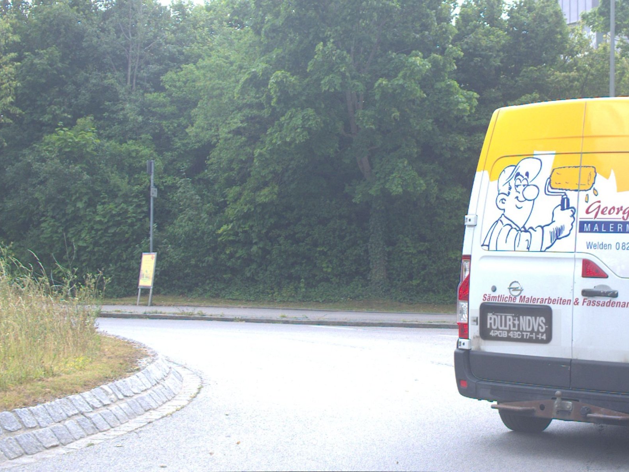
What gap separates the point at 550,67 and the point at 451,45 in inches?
159

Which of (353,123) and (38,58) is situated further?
(38,58)

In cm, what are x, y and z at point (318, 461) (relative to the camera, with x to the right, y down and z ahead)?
(3, 149, 899)

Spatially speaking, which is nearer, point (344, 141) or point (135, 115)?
point (344, 141)

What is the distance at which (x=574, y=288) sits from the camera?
352 inches

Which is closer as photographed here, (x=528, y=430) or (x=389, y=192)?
(x=528, y=430)

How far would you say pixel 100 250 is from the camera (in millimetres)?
33386

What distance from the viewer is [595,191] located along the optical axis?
29.1 ft

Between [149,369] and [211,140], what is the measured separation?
901 inches

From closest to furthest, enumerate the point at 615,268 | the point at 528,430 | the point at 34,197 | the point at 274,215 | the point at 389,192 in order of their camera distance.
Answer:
the point at 615,268 < the point at 528,430 < the point at 389,192 < the point at 274,215 < the point at 34,197

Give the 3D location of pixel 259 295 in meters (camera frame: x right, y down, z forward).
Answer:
(-1.31, 1.42, 32.24)

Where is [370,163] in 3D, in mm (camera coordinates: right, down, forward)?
(1325, -1703, 31941)

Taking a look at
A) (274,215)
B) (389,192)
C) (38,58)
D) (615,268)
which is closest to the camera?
(615,268)

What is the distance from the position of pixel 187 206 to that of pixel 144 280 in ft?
7.09

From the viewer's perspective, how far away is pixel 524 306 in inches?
360

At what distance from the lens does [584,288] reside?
8886 mm

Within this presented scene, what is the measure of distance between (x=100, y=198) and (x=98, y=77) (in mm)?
3788

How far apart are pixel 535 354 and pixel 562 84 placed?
24013 mm

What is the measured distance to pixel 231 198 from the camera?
33.1m

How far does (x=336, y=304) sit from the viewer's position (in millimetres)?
31330

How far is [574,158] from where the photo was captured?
902 cm

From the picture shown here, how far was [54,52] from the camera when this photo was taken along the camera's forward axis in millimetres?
35004

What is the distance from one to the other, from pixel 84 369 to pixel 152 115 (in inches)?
917
